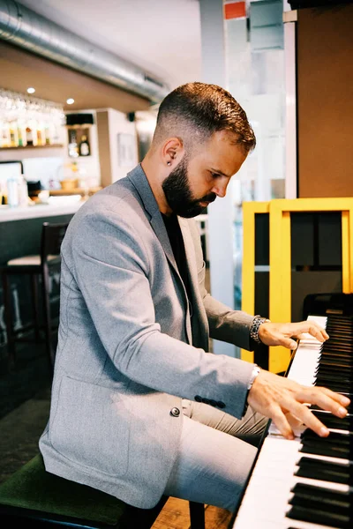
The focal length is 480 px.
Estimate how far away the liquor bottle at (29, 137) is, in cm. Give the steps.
Endpoints: (28, 126), (29, 146)
Physical span: about 39.9 cm
Span in pixels = sqrt((29 - 28)^2 + (146 - 126)^2) = 20 px
Distance = focal length * physical span / span in pixels = 480 * 39.9 / 20 = 957.6 cm
